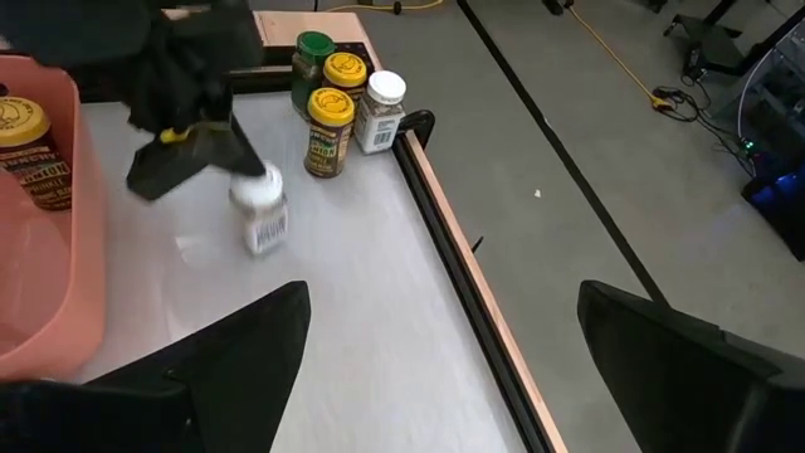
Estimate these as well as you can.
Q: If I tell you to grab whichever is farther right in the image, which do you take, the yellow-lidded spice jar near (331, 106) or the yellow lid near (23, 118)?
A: The yellow-lidded spice jar.
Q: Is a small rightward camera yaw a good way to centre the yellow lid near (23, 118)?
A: No.
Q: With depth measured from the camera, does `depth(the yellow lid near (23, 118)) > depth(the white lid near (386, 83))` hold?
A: No.
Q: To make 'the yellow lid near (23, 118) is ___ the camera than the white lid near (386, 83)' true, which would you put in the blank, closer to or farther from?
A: Closer to.
